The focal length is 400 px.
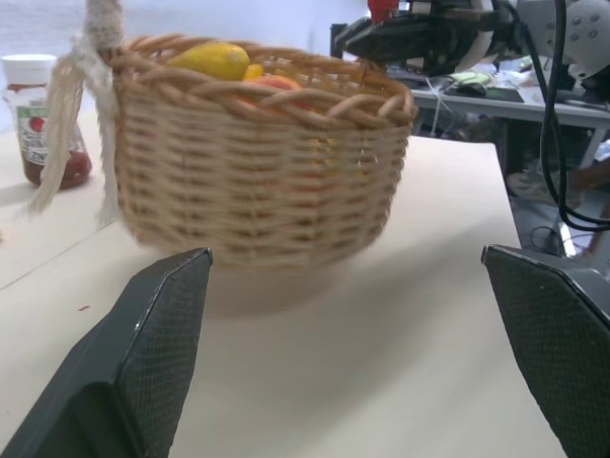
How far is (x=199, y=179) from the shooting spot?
19.6cm

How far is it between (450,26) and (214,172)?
7.84 inches

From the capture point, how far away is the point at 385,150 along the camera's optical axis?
0.23 m

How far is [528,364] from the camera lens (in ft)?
0.27

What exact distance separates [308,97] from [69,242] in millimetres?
261

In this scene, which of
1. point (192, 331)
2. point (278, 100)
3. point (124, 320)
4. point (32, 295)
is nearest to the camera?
point (124, 320)

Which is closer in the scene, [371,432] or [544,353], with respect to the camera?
[544,353]

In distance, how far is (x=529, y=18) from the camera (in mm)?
303

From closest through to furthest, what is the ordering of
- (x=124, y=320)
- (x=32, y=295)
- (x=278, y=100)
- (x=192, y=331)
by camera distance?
(x=124, y=320)
(x=192, y=331)
(x=278, y=100)
(x=32, y=295)

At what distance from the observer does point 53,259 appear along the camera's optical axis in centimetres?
31.4

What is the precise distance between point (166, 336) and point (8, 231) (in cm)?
36.5

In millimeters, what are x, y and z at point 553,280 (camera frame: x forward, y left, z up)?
(74, -47, -10)

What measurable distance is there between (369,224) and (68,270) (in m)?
0.23

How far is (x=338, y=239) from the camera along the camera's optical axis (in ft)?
0.76

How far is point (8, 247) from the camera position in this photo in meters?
0.33

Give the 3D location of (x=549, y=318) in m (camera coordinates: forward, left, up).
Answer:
(0.074, -0.046, -0.017)

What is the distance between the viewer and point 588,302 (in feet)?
0.21

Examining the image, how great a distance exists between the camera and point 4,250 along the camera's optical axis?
32.0 cm

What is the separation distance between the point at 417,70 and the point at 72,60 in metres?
0.23

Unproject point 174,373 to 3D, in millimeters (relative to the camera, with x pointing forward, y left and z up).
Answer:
(74, 24, -27)

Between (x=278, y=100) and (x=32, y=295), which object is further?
(x=32, y=295)

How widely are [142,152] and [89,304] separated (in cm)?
13.2
